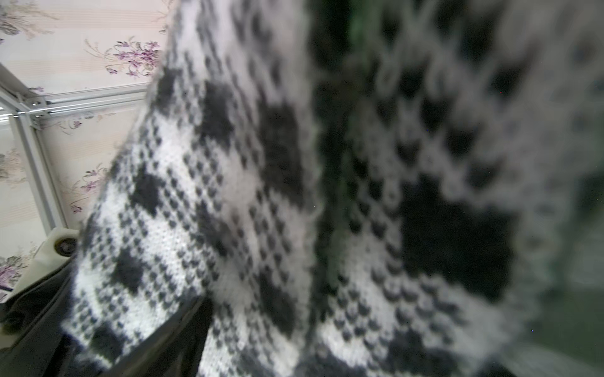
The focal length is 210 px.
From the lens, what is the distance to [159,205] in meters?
0.08

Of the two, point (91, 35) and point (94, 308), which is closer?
point (94, 308)

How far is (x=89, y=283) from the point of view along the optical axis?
4.54 inches

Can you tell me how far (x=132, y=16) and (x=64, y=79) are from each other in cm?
23.5

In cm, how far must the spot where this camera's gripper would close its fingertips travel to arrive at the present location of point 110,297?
10.0

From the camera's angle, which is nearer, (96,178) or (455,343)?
(455,343)

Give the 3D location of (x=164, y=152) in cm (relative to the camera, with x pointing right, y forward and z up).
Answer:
(-5.3, 8.1, 1.3)

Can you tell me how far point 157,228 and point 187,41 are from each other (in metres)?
0.07

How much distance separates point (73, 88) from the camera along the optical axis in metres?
0.52

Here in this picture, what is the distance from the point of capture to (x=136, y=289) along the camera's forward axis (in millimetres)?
100

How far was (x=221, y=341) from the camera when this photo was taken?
0.09m

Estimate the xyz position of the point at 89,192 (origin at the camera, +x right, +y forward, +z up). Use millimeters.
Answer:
(-534, 527, -11)

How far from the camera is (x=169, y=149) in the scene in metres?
0.08

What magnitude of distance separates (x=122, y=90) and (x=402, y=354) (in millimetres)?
776

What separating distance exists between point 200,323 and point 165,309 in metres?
0.02

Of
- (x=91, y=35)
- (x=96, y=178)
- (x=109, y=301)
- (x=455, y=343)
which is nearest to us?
(x=455, y=343)

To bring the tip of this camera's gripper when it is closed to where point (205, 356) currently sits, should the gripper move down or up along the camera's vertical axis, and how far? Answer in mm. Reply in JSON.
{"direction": "down", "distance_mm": 20}

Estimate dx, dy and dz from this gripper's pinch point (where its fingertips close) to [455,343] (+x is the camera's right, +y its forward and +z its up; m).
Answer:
(0.038, -0.042, 0.014)

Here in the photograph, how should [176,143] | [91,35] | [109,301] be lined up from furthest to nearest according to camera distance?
[91,35], [109,301], [176,143]

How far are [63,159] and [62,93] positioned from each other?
0.490 feet

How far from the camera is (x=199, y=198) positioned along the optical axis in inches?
2.92

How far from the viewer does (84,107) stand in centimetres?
54.6

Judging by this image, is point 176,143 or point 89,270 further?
point 89,270

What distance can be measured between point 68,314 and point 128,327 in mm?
60

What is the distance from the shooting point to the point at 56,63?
1.501 feet

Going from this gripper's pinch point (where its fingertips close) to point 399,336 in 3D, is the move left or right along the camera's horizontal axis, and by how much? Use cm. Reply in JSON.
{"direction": "right", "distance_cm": 2.7}

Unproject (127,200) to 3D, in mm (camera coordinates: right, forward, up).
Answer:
(-77, 93, -5)
